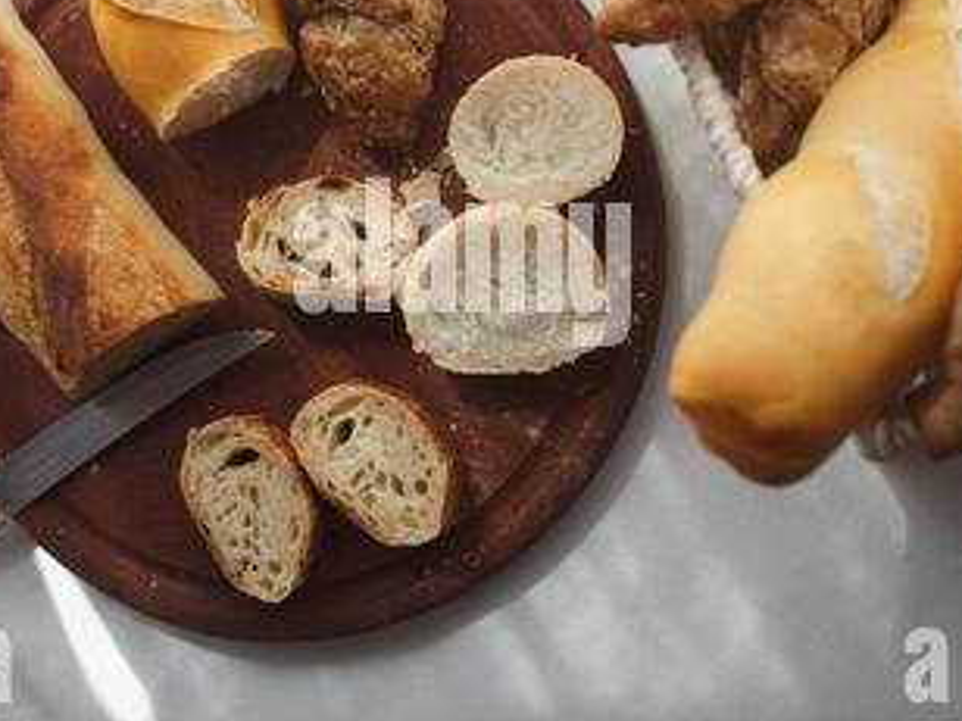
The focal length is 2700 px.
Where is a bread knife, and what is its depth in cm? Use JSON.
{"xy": [10, 488], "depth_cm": 111.2}
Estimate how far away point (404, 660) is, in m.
1.103
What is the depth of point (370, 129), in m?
1.094
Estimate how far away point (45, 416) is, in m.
1.129
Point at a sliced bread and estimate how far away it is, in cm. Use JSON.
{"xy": [507, 294], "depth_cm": 106.6}
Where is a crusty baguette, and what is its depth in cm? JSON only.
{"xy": [897, 188], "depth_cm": 92.8}
